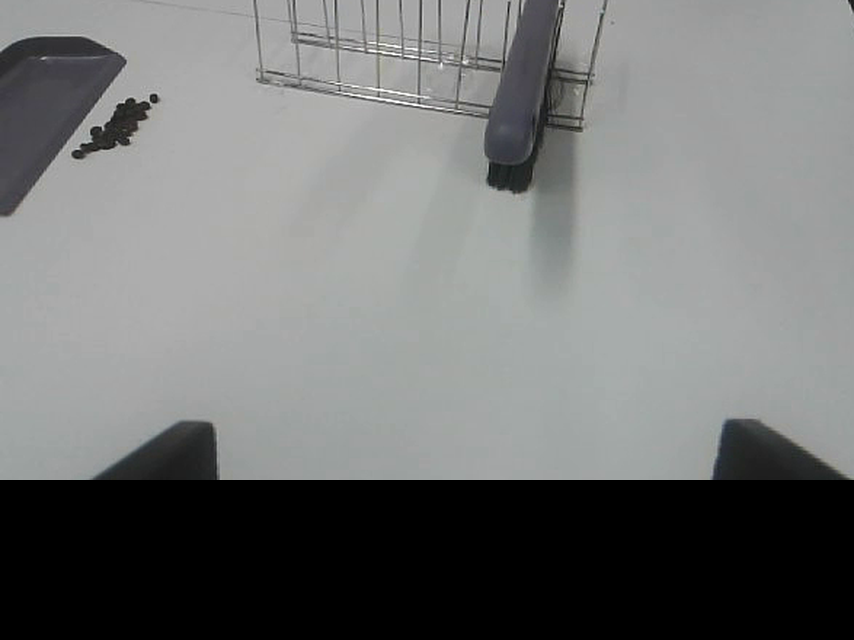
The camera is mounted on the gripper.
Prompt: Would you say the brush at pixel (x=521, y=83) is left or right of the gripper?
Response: right

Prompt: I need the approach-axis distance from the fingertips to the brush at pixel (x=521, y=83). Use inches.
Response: 15.6

